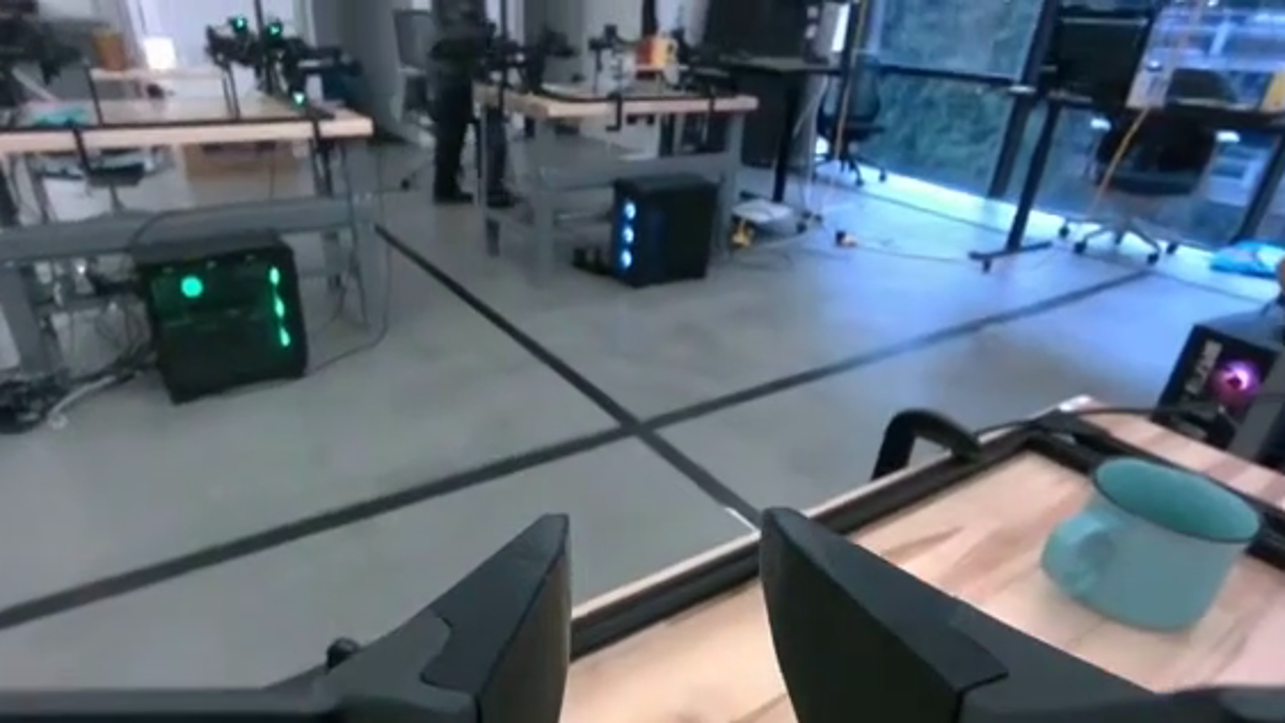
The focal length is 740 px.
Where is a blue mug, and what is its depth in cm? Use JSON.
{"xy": [1144, 552], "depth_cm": 53.7}
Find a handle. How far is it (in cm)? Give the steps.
Pixel: (1078, 547)
Opposite edges: (1058, 583), (1101, 518)
Size in pixels = √((1101 - 1058)² + (583 - 518)²) = 78 px
True size ≈ 6.1 cm
Distance = focal length × true size / size in pixels = 740 × 6.1 / 78 = 57.9 cm
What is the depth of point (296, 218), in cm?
279.0
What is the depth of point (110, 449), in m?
2.25
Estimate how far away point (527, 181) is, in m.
3.74
